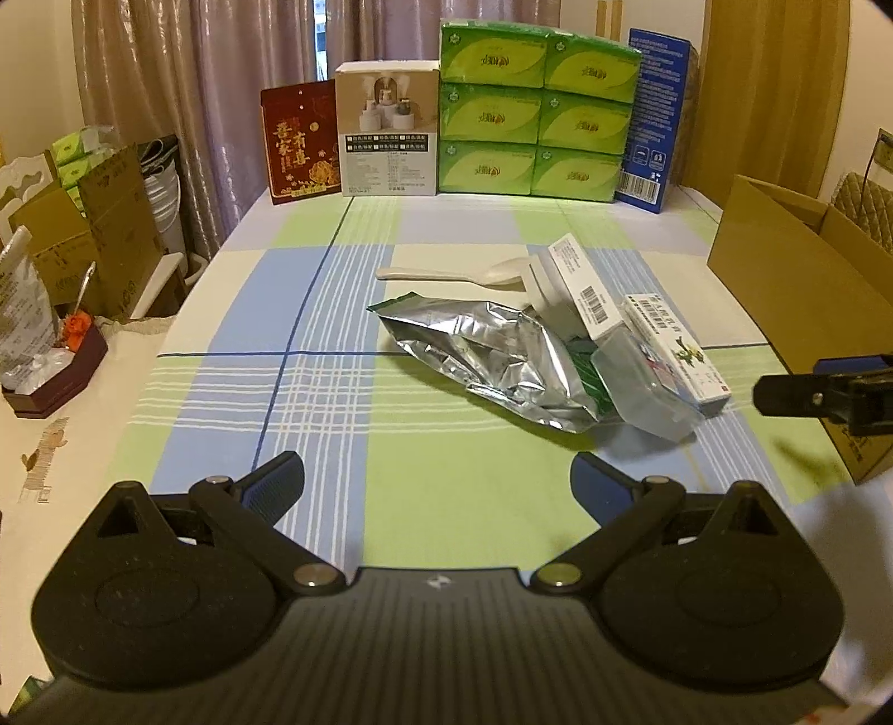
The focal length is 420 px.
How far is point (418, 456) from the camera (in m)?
0.249
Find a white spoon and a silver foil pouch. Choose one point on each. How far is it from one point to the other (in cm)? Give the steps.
White spoon: at (503, 272), depth ≈ 38.0 cm
Silver foil pouch: at (491, 348), depth ≈ 27.7 cm
Offset across the image ≈ 7.7 cm
Depth offset = 38.0 − 27.7 = 10.3 cm
Distance = √(offset across the image² + depth offset²) = √(7.7² + 10.3²) = 12.9 cm
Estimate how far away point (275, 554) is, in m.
0.064
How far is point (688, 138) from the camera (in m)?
0.598
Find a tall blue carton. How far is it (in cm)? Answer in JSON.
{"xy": [658, 137], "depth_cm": 47.7}
